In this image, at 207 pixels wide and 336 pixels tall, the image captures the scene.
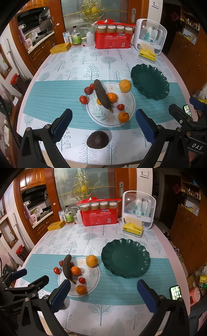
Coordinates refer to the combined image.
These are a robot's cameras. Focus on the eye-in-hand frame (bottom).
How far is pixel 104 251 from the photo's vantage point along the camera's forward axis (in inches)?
15.22

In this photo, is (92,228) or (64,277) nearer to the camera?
(64,277)

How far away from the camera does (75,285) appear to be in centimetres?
30.0

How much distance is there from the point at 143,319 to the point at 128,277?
18.0cm

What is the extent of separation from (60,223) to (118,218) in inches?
22.56

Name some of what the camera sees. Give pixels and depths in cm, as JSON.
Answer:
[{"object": "bare dark green scalloped plate", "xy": [142, 271], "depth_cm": 29.8}]

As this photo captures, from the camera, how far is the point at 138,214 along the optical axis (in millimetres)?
480

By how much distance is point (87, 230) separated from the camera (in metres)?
0.575

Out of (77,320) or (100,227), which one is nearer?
(77,320)

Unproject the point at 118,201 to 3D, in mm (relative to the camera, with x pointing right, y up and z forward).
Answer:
(106, 407, 471)

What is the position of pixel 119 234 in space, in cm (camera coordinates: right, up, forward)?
(10.6, 14.9, 50.7)

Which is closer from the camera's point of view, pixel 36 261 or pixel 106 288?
pixel 106 288

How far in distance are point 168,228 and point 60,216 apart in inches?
115.63

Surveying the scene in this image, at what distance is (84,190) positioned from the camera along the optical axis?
529 millimetres

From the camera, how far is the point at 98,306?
0.794 ft

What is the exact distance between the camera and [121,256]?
14.79 inches

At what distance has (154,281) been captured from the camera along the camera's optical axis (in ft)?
0.920

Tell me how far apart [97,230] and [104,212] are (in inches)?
5.62
